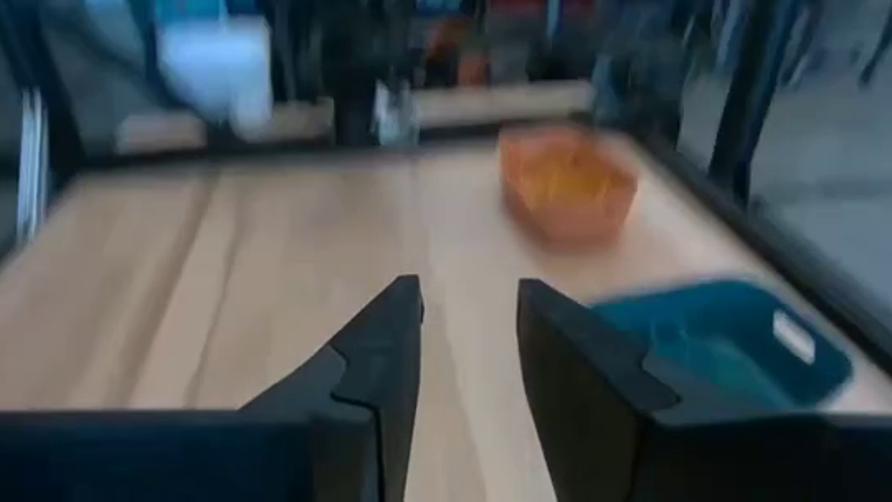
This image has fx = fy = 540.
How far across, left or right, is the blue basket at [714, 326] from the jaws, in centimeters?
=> right by 20.4 cm
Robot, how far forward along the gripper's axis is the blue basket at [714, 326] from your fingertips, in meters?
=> 0.244 m
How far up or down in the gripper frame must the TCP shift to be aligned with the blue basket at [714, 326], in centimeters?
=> down by 16.5 cm
